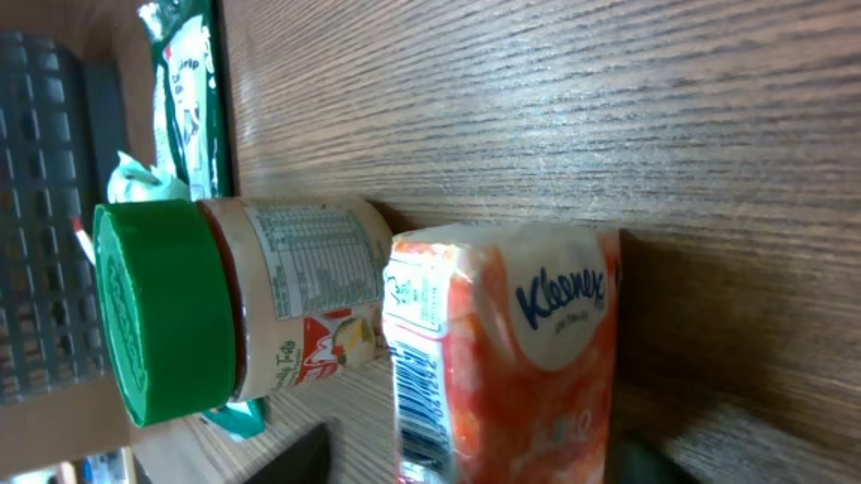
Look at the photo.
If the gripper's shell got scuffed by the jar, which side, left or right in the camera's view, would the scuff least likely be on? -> right
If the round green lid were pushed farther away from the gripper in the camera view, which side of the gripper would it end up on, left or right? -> left
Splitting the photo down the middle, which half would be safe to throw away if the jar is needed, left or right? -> right
